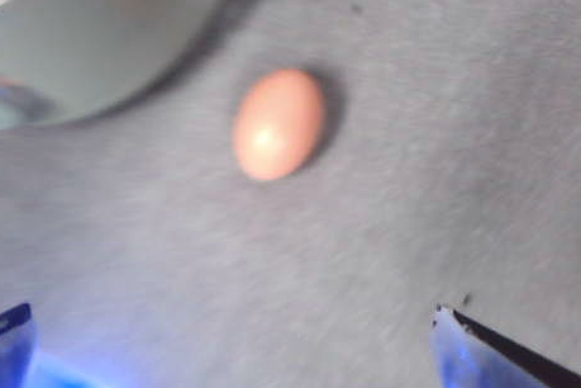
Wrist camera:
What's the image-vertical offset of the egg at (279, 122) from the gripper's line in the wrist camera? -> 0.9 cm up
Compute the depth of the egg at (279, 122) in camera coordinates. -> 28.9 cm
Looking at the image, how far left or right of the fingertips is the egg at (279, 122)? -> 2.2 cm to the right
